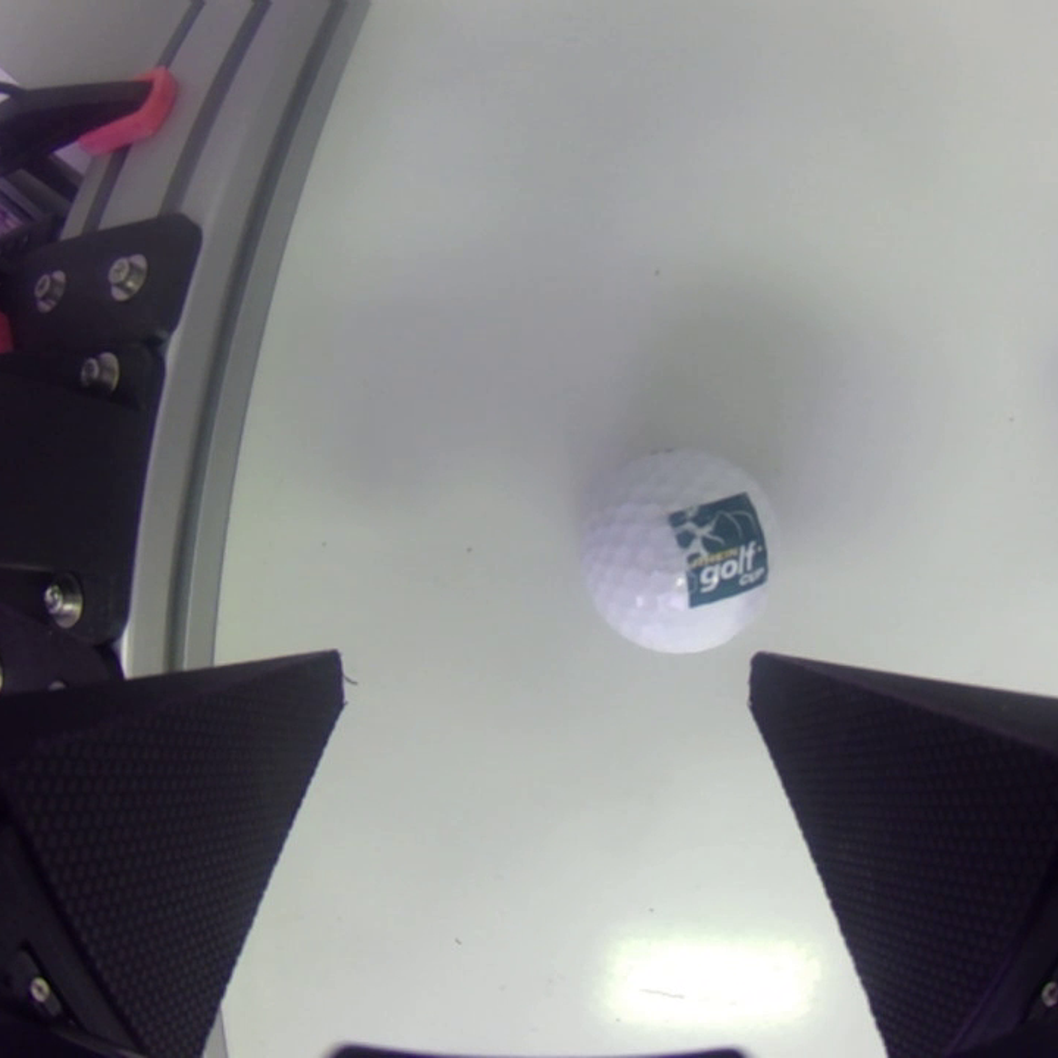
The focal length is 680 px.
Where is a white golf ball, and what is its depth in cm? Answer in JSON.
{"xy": [675, 541], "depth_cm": 12.3}
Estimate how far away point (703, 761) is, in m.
0.155
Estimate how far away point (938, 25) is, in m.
0.175
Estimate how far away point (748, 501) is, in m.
0.128
